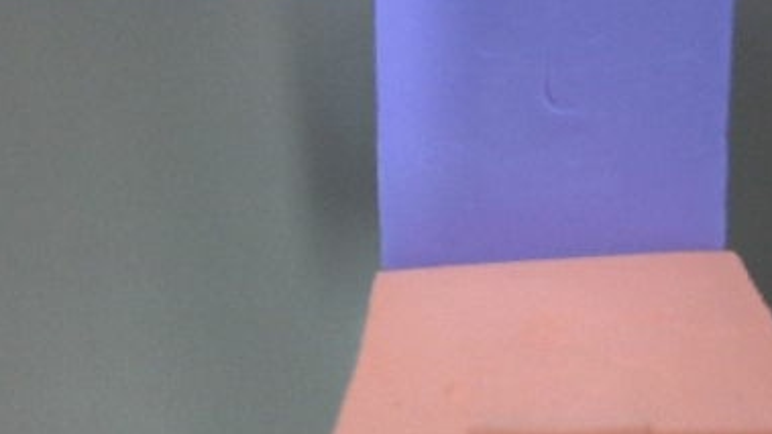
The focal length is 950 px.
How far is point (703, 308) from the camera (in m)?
0.14
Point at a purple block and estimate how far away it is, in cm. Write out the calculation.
Location: (557, 70)
Edge pixels: (379, 105), (727, 97)
Size in the image = √((727 - 379)² + (105 - 97)²) = 348 px
Actual size ≈ 5.8 cm
Depth = focal length × actual size / size in the image = 950 × 5.8 / 348 = 15.8 cm
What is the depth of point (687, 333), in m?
0.14
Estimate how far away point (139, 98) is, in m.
0.22
